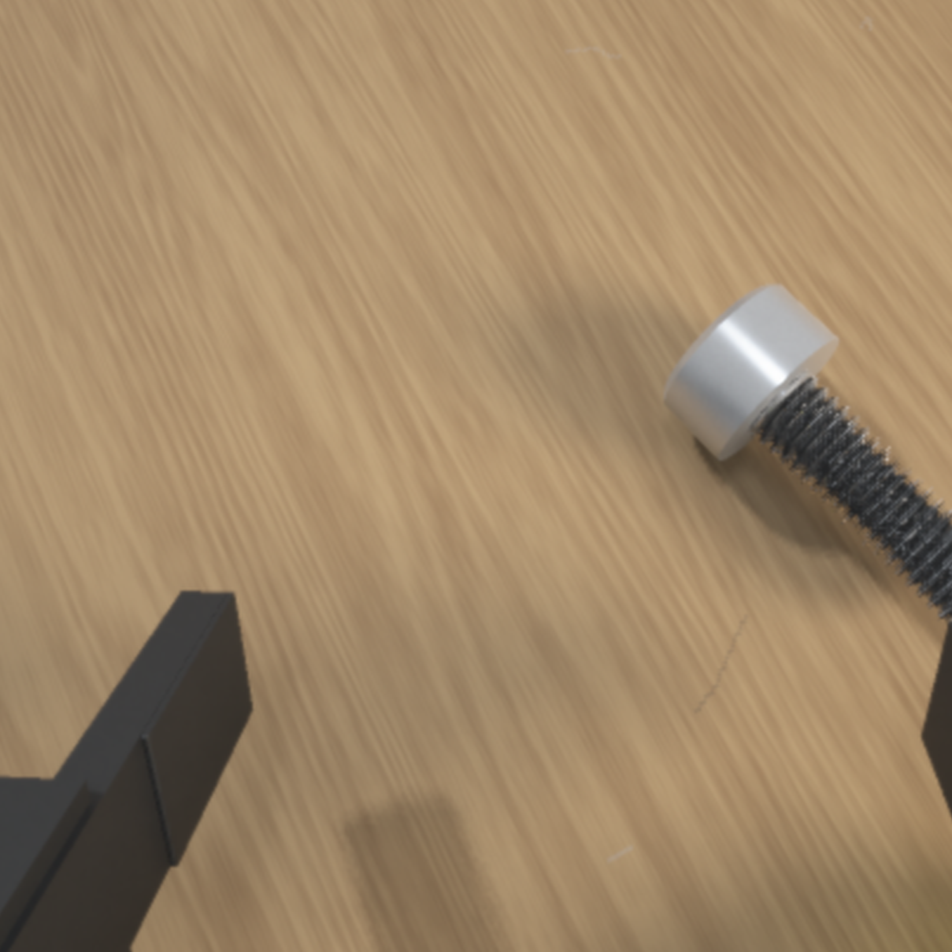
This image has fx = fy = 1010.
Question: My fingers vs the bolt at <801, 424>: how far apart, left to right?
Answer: right 0.036 m

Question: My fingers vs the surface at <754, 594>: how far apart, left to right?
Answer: right 0.030 m

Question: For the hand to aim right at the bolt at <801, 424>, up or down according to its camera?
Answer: up

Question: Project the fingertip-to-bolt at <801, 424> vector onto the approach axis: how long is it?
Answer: 0.040 m

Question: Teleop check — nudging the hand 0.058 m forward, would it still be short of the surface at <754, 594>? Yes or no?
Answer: no

